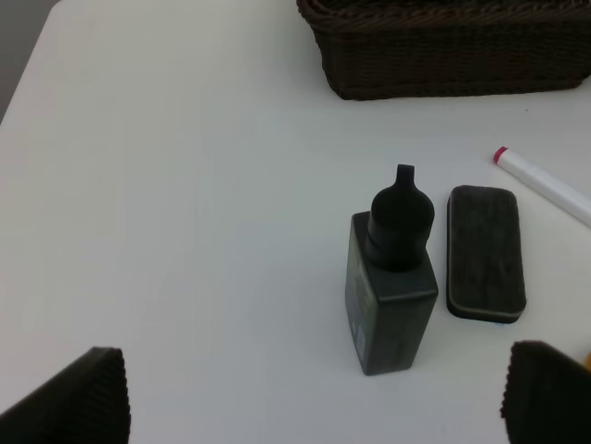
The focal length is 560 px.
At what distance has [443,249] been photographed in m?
0.434

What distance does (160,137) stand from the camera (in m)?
0.514

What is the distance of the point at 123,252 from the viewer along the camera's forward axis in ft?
1.451

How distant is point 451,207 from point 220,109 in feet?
0.769

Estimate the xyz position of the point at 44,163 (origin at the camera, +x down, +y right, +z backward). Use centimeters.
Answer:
(-5.2, -21.9, -49.8)

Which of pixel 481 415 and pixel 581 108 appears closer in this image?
pixel 481 415

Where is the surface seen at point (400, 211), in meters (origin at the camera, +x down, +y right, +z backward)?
(-0.005, 0.053, -0.283)

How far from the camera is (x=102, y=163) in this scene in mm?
496

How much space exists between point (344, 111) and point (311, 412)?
28.1 centimetres

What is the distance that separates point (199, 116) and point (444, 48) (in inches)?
8.92

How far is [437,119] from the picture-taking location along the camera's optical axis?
51.9 centimetres

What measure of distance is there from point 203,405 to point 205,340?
0.149ft

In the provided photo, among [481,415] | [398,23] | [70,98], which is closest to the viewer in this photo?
[481,415]

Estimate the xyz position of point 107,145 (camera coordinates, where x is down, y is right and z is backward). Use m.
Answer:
(-0.069, -0.169, -0.509)

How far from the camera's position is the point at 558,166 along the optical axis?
48.3 centimetres

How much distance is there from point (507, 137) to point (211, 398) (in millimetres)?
335

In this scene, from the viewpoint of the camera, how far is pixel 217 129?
51.7cm

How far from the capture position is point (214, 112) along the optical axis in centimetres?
53.0

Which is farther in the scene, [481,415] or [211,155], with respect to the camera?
[211,155]

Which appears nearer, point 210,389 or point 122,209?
point 210,389

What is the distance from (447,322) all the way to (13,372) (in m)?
0.300

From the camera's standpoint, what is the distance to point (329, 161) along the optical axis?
1.615 feet

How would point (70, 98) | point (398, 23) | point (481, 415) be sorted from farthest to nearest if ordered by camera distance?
point (70, 98) > point (398, 23) > point (481, 415)
